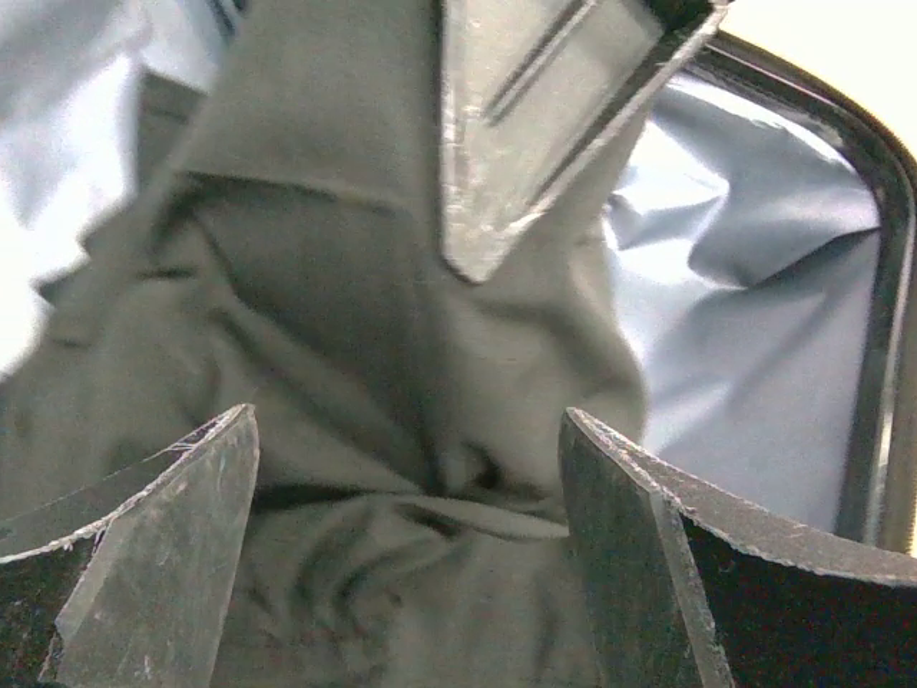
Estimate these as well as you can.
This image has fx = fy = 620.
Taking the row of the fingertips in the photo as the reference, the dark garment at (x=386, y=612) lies below it.
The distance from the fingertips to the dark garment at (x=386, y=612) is 13 cm.
